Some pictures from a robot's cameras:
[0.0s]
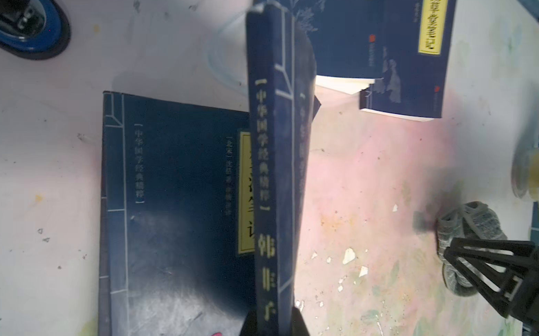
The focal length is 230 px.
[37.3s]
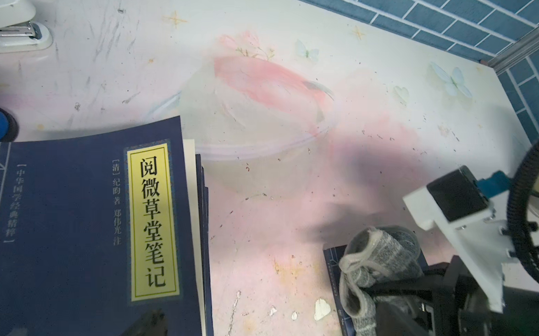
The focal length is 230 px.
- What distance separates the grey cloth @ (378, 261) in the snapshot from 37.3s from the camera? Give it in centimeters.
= 20.3
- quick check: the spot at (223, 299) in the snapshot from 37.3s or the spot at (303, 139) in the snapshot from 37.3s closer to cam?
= spot at (223, 299) in the snapshot from 37.3s
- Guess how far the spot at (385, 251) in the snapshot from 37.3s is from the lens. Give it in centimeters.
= 20.1
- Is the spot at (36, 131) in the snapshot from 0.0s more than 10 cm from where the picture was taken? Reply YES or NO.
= YES
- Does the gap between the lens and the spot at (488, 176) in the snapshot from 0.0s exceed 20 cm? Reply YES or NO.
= YES
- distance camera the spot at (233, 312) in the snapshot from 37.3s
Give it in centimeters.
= 20.5
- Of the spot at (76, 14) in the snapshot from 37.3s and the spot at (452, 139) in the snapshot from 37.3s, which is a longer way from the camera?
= spot at (452, 139) in the snapshot from 37.3s
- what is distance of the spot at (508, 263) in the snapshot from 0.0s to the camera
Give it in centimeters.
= 25.2
